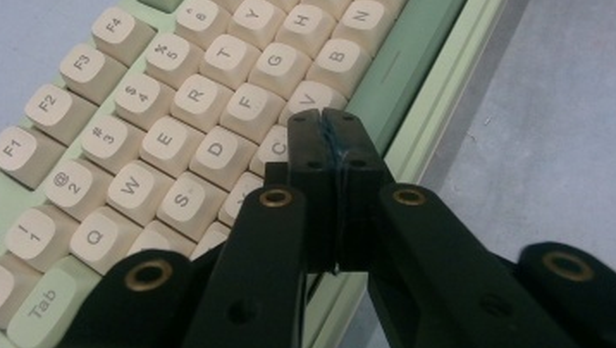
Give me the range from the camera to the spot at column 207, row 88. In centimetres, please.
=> 12.8 cm.
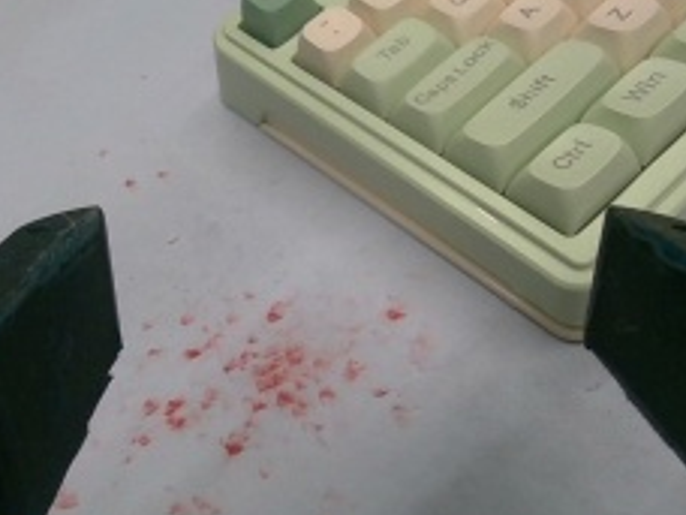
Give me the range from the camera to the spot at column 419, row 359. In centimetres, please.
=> 15.3 cm.
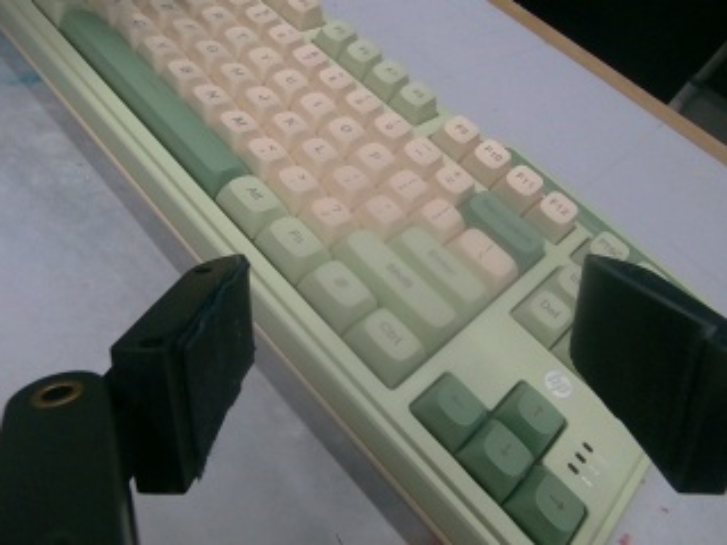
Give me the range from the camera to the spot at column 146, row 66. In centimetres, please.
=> 20.7 cm.
